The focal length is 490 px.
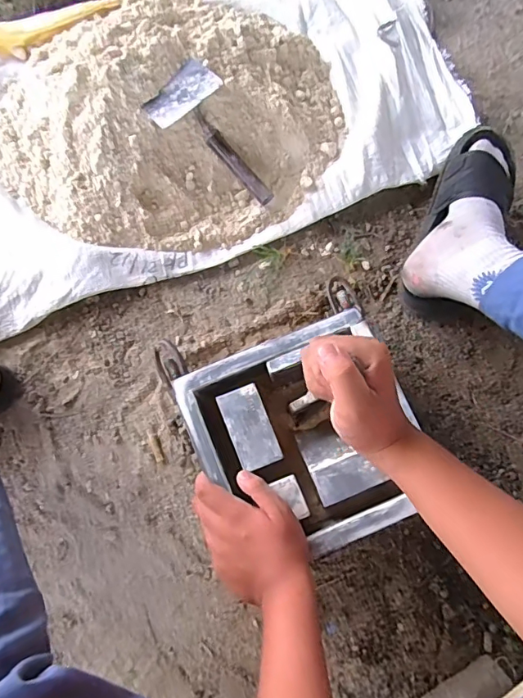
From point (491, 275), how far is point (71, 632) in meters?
0.702

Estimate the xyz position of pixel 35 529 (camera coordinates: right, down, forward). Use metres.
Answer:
(-0.305, 0.244, 0.659)

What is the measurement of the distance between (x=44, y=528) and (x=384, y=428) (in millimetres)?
513

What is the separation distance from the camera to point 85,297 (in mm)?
711

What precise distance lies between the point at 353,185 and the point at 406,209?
97mm

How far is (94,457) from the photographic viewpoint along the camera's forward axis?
2.227ft

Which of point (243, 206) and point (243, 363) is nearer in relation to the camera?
point (243, 363)

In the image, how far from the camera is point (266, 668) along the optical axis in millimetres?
412

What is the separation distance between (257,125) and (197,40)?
0.496 feet

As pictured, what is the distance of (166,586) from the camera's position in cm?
65.0

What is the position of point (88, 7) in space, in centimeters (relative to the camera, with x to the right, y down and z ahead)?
(-29.3, -57.9, 82.6)

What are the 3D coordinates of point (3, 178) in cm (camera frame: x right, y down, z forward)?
(-38.8, -25.7, 73.2)

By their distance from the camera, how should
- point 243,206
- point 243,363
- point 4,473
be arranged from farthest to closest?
point 243,206 → point 4,473 → point 243,363

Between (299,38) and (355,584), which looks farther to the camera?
(299,38)

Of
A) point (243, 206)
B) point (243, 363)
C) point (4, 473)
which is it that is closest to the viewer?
point (243, 363)

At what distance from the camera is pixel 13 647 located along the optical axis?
39.2 centimetres

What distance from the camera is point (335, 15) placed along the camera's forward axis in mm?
817

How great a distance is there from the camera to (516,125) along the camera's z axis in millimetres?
792

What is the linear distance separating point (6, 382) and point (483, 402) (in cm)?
67.9

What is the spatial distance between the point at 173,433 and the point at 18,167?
1.510 feet

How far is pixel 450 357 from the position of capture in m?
0.704

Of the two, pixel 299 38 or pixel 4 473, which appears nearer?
pixel 4 473

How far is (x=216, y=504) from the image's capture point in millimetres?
520
